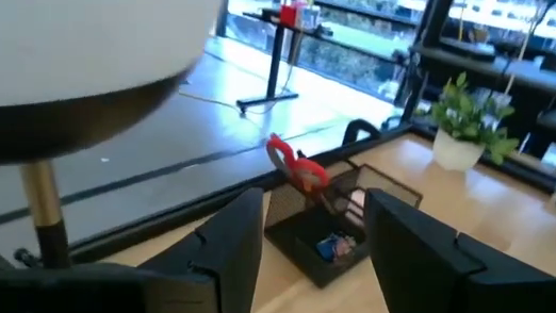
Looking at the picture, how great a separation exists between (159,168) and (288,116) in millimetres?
1341

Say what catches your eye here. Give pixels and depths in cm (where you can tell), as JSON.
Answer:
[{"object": "scissors", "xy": [294, 166], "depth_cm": 34.0}, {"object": "organizer", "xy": [304, 240]}, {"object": "plant", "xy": [470, 122], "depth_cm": 62.3}]

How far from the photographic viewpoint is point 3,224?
146.3 cm

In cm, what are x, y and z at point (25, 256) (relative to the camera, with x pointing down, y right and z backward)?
(9.6, -24.5, -33.0)

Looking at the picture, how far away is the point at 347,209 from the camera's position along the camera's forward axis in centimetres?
45.8

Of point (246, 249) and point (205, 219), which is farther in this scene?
point (205, 219)

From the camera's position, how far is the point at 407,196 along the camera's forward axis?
49.9cm

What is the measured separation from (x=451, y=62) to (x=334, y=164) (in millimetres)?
670

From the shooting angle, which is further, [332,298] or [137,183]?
[137,183]

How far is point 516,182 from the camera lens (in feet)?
2.28

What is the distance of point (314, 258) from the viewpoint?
0.38m

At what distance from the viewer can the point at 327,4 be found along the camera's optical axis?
371.4cm

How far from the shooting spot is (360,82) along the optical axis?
142.84 inches

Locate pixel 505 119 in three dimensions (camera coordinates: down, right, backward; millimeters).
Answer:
(-107, 659, -993)

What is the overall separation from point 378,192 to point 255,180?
42.0 centimetres

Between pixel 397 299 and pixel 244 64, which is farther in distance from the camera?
pixel 244 64

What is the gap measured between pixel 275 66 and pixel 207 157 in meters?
1.31

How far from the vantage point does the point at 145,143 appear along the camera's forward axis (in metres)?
2.19
